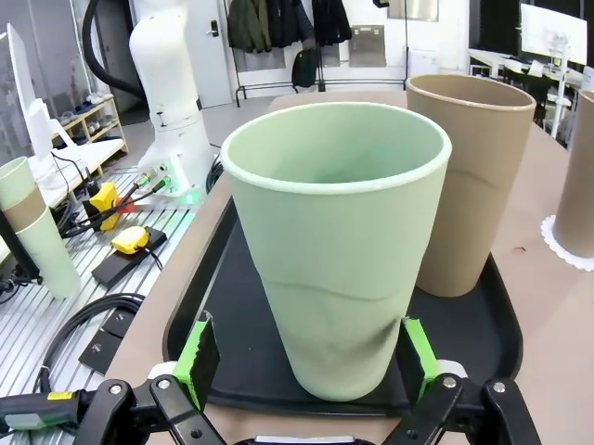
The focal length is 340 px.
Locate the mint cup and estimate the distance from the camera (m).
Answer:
(338,241), 0.101 m

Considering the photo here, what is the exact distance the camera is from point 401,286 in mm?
127

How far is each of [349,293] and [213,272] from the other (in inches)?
8.15

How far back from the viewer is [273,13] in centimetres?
302.3

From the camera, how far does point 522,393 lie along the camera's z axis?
0.174 m

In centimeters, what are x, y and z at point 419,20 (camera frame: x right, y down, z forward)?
(136.6, -237.4, 310.7)

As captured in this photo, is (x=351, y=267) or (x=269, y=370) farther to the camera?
(x=269, y=370)

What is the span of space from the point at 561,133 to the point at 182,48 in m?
3.352

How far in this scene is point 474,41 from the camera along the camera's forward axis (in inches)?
127.97

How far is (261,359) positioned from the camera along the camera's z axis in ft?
0.737

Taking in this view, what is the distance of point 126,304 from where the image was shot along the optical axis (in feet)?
1.463

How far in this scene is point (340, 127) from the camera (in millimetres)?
159

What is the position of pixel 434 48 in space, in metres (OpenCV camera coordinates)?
(1.581, -2.110, 3.271)

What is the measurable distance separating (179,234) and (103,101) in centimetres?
282.6

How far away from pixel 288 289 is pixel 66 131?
10.473 ft

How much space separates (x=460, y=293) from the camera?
24.7cm

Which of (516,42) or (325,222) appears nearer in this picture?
(325,222)

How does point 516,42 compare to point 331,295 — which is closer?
point 331,295
